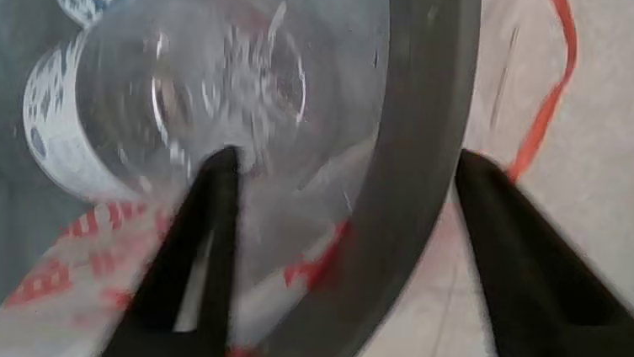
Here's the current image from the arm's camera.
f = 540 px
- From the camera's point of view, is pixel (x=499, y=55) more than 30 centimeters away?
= Yes.
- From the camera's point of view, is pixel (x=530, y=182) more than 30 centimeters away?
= Yes.
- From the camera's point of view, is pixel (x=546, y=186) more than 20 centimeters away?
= Yes.
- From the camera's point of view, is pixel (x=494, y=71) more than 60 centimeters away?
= No.
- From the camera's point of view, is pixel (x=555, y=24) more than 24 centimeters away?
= Yes.
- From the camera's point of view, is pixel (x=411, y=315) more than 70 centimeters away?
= No.
